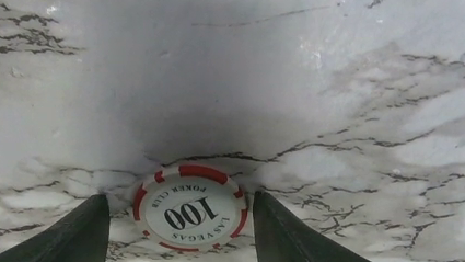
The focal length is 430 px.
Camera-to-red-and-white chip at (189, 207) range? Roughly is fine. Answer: 6 inches
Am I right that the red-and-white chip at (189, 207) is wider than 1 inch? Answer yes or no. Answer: yes
